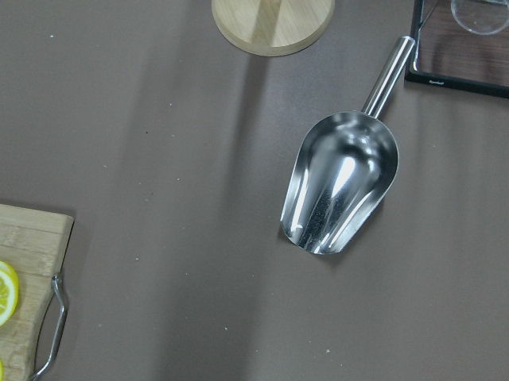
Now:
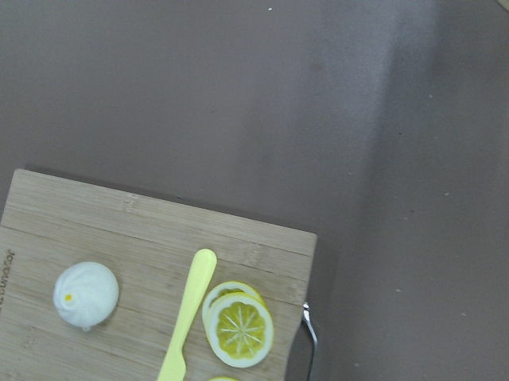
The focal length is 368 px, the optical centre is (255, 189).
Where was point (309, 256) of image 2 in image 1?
[59, 234]
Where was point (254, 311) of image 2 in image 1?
[1, 281]
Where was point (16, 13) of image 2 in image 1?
out of view
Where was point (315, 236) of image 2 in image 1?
[65, 216]
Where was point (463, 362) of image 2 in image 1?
[185, 313]
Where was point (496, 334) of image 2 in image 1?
[211, 287]
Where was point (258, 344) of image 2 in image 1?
[2, 310]
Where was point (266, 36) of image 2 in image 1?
[45, 56]
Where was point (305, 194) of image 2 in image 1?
[67, 184]
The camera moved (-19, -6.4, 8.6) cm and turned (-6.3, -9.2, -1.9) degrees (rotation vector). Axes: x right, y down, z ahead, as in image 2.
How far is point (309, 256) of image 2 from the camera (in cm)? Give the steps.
Match in image 1: (59, 234)
Lens distortion: small
With the camera's turn undone = (59, 234) rotated by (6.3, 9.2, 1.9) degrees = (130, 186)
Shift in x = 130 − 309 = -179 px
Pixels from centre = 130 − 255 = -125 px
Depth = (focal length × move right − pixels from centre × move ahead) / shift = (368 × (-19) − (-125) × 8.6) / (-179) = (-6992 − (-1075)) / (-179) = -5917 / (-179) = 33.1 cm
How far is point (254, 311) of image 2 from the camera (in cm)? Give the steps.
Match in image 1: (1, 281)
Lens distortion: small
With the camera's turn undone = (1, 281) rotated by (6.3, 9.2, 1.9) degrees = (82, 226)
Shift in x = 82 − 254 = -172 px
Pixels from centre = 82 − 255 = -173 px
Depth = (focal length × move right − pixels from centre × move ahead) / shift = (368 × (-19) − (-173) × 8.6) / (-172) = (-6992 − (-1487.8)) / (-172) = -5504.2 / (-172) = 32.0 cm
